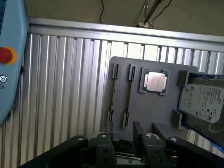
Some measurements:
the spot at pixel [184, 19]-the grey holder tray at [154, 108] closer to camera:
the grey holder tray at [154, 108]
spatial distance the grey holder tray at [154, 108] to the slatted table at [63, 87]:
8.7 inches
camera range to the ram at [112, 94]:
12.8 inches
range to the teach pendant at [10, 59]:
11.0 inches
distance from the ram at [112, 94] to the teach pendant at [10, 59]:
8.9 inches
the slatted table at [63, 87] camera depth:
13.0 inches
d(the spot at pixel [76, 18], the spot at pixel [184, 19]):
35.9 inches
nearer the camera, the spot at pixel [65, 29] or the spot at pixel [170, 20]:
the spot at pixel [65, 29]
